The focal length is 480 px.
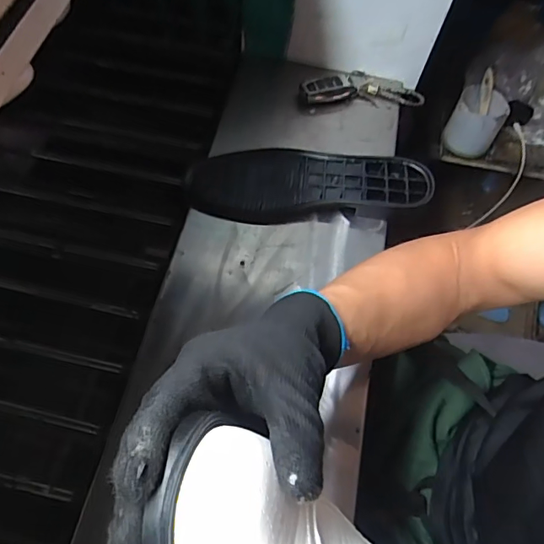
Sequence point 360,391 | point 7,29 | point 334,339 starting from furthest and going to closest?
1. point 360,391
2. point 334,339
3. point 7,29

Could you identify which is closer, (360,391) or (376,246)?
(360,391)

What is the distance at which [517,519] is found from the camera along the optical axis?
38.4 centimetres

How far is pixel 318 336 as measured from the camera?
306mm

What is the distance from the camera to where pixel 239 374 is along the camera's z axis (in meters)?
0.240

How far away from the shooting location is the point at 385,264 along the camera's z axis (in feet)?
1.298

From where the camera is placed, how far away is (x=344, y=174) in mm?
592

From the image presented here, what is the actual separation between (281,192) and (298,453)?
414 mm

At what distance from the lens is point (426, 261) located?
41.3 cm

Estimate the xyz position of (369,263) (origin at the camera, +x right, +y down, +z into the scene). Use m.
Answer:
(0.079, -0.007, 0.395)

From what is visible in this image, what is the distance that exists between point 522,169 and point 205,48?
631 millimetres

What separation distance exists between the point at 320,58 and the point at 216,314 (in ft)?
1.347

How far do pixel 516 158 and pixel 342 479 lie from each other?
2.603ft

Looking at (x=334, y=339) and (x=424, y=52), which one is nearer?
(x=334, y=339)

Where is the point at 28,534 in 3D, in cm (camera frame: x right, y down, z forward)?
(-30.7, 33.0, 58.5)

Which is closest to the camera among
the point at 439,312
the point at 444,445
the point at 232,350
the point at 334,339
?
the point at 232,350

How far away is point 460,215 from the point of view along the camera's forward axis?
1.493 m

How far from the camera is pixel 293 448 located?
0.207m

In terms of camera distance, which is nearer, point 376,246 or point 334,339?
point 334,339

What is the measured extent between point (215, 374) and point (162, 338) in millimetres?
278

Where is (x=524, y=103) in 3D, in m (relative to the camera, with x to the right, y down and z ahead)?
(0.485, -0.324, 0.968)

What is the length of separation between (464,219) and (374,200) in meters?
1.029

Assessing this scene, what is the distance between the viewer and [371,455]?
552 mm
